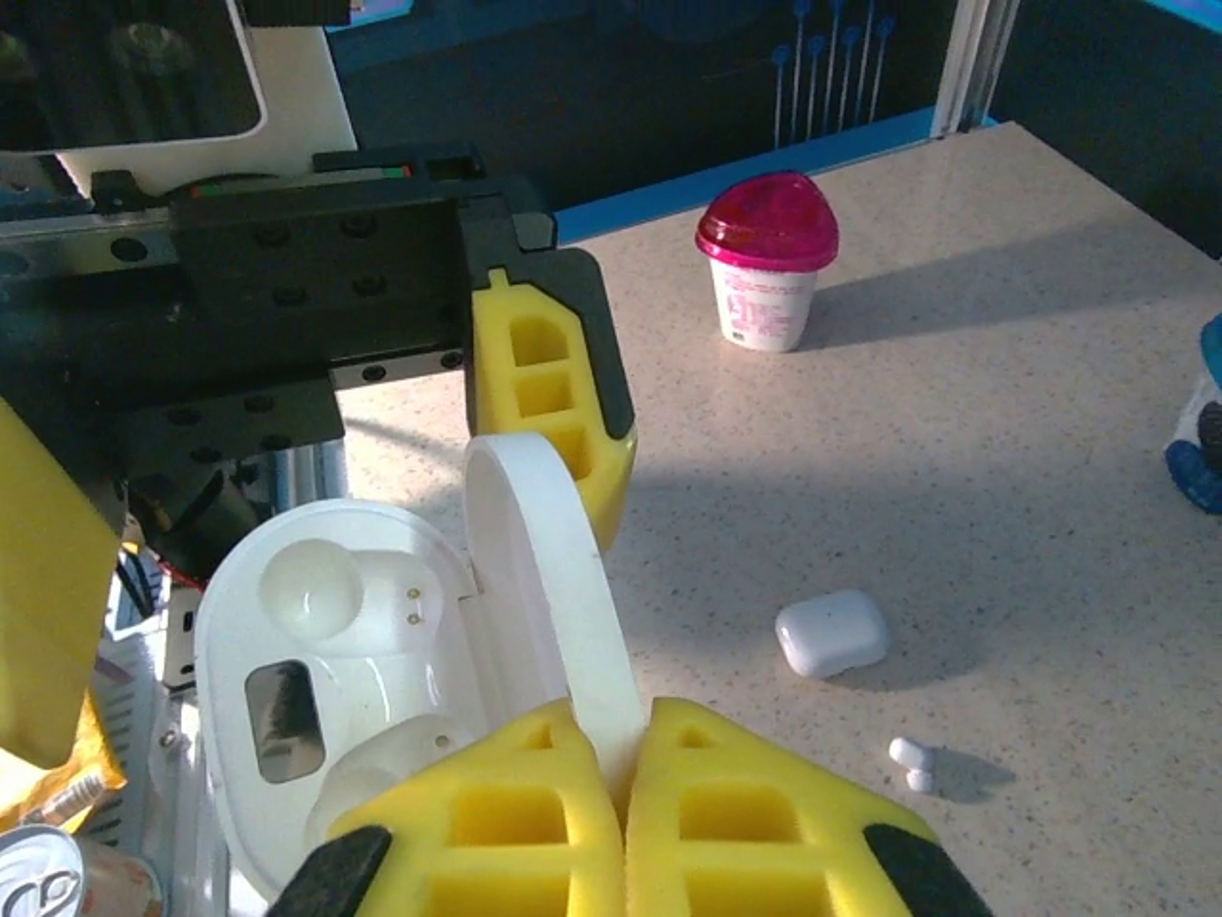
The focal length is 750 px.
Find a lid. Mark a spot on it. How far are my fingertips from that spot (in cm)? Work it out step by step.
Where the fingertips would meet: pixel (624, 744), depth ≈ 9.3 cm
Lid: pixel (774, 220), depth ≈ 51.4 cm
Forward = object depth - fingertip depth = 51.4 - 9.3 = 42.1 cm
Right of the fingertips ≈ 10.9 cm
Down from the fingertips ≈ -20.4 cm
Total distance = √(forward² + right² + down²) = √(42.1² + 10.9² + (-20.4)²) = 48.0 cm
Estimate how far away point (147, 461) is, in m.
0.165
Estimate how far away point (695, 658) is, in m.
0.435
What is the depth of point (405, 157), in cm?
16.3
